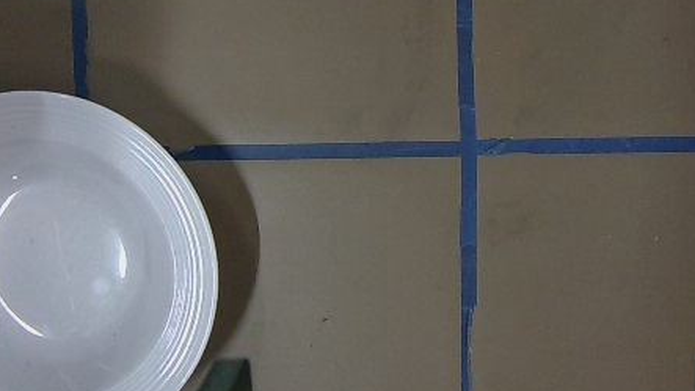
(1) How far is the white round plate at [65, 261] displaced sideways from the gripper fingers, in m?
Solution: Left by 0.24 m
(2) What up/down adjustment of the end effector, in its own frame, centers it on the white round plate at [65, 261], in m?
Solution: Down by 0.07 m
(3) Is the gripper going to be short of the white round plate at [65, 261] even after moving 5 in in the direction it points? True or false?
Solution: True
